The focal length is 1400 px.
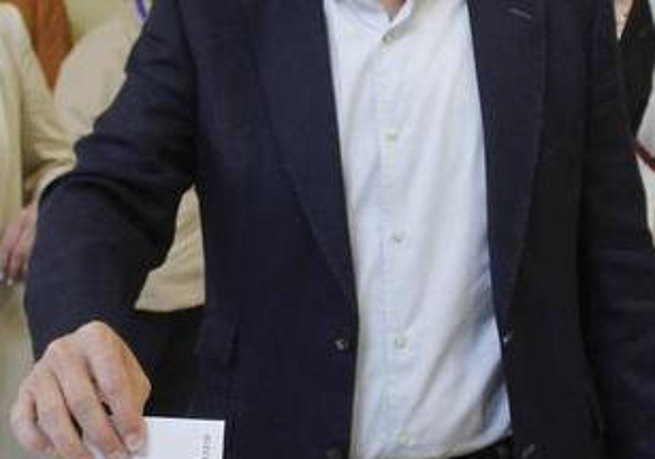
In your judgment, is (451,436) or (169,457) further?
(451,436)

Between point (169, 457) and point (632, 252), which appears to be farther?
point (632, 252)

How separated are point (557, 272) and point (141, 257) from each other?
44cm

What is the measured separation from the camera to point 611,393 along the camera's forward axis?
5.17ft

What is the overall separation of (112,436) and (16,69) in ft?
5.43

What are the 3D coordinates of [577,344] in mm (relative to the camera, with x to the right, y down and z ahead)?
(271, 125, 1511)

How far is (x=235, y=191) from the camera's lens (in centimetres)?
145

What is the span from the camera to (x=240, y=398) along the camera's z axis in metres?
1.48

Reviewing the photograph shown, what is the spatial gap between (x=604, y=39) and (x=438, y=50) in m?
0.20

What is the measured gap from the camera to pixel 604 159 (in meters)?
1.54

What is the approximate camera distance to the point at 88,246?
1329mm

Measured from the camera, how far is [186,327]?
3.44 meters

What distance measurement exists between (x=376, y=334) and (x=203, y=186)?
0.78ft

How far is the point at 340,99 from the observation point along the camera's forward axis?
147 centimetres

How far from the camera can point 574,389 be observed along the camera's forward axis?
150 centimetres

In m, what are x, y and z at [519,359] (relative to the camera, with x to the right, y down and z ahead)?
(0.20, 0.13, 1.44)

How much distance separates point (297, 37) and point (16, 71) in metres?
1.22

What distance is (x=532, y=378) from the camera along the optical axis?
4.76 feet

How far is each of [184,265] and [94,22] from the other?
194cm

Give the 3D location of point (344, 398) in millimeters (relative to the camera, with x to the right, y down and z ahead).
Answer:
(18, 170, 1428)
